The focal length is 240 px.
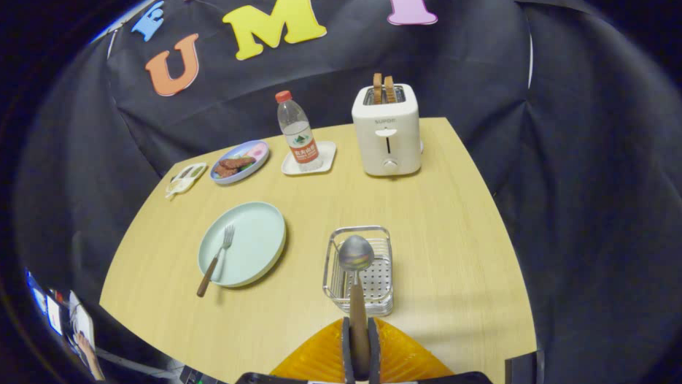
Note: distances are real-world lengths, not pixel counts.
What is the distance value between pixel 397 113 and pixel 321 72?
0.495 metres

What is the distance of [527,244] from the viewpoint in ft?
2.359

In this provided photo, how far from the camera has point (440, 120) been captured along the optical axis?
679 mm

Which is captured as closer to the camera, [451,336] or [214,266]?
[451,336]

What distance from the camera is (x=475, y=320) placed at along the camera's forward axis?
0.226 metres

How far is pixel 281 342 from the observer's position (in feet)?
0.873

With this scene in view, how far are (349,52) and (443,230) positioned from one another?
699 mm

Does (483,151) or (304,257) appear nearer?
(304,257)

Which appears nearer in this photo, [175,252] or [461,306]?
[461,306]

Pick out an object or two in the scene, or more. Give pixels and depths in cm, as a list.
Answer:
- table (445, 243): 34.2 cm
- small white square coaster (320, 161): 57.7 cm

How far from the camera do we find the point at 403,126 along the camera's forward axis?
0.401 metres

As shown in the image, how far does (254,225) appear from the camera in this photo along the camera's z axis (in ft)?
1.528

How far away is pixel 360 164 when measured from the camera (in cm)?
55.8

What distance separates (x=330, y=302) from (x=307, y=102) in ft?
2.505

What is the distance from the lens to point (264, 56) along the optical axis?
2.241 feet

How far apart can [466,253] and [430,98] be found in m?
0.657

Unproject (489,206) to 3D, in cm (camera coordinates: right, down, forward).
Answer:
(27.7, 2.5, 37.9)

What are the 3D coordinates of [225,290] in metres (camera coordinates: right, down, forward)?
(-0.218, 0.198, 0.357)
